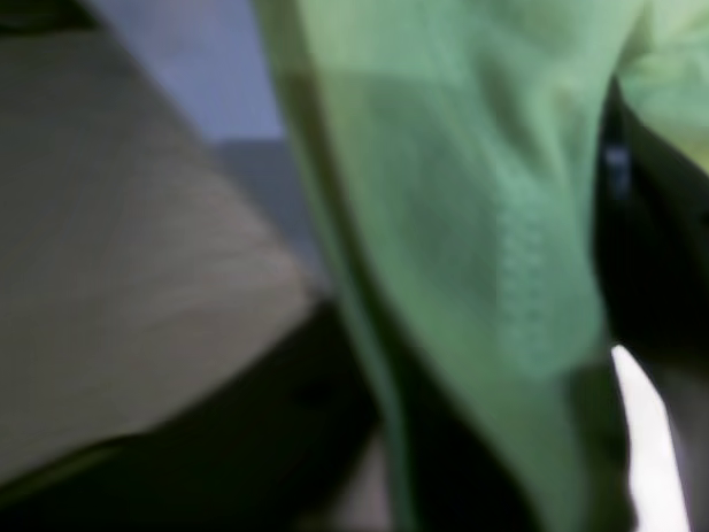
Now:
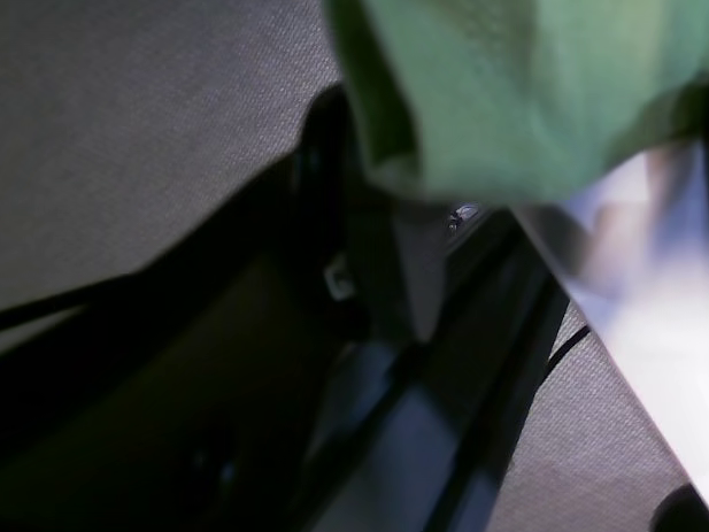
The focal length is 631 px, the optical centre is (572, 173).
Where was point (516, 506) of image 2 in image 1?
out of view
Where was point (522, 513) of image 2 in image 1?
out of view
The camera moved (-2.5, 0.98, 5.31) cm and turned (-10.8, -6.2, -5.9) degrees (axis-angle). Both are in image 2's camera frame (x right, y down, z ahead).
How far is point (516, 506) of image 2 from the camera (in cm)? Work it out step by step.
In image 1: out of view, so can't triangulate
Estimated depth ≈ 100.5 cm
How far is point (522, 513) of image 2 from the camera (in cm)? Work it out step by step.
In image 1: out of view, so can't triangulate
Estimated depth ≈ 100.6 cm
